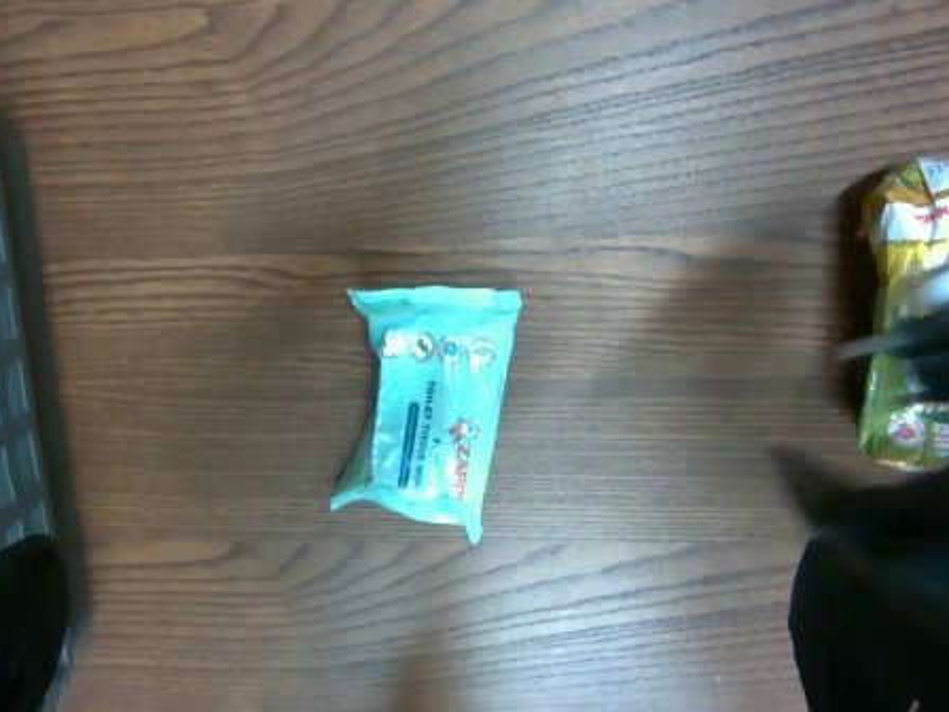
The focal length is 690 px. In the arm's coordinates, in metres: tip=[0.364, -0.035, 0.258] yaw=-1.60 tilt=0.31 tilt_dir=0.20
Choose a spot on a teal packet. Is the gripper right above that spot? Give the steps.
Teal packet: at (441, 329)
Spot straight below the gripper: (454, 321)
Gap right in the image: about -0.006 m
Gap up in the image: about -0.004 m
Image right, in the arm's axes = (cos(yaw), sin(yaw)) = (cos(-1.60), sin(-1.60)) = (-0.029, -1.000)
Image up, in the arm's axes = (-sin(yaw), cos(yaw)) = (1.000, -0.029)
Move = gap right * image right + gap up * image up = -0.006 * (-0.029, -1.000) + (-0.004) * (1.000, -0.029) = (-0.004, 0.006) m
Target = tip + move = (0.364, -0.035) + (-0.004, 0.006) = (0.360, -0.029) m
Distance to move = sqrt((-0.004)^2 + 0.006^2) = 0.007 m
Lined up (within 0.02 m)? 0.007 < 0.02, so yes
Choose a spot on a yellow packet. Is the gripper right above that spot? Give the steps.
Yellow packet: at (945, 204)
Spot straight below the gripper: (454, 321)
Gap right in the image: about 0.215 m
Gap up in the image: about 0.059 m
Image right, in the arm's axes = (cos(yaw), sin(yaw)) = (cos(-1.60), sin(-1.60)) = (-0.029, -1.000)
Image up, in the arm's axes = (-sin(yaw), cos(yaw)) = (1.000, -0.029)
Move = gap right * image right + gap up * image up = 0.215 * (-0.029, -1.000) + 0.059 * (1.000, -0.029) = (0.053, -0.217) m
Target = tip + move = (0.364, -0.035) + (0.053, -0.217) = (0.417, -0.252) m
Distance to move = sqrt(0.053^2 + (-0.217)^2) = 0.223 m
Lined up (within 0.02 m)? 0.223 >= 0.02, so no
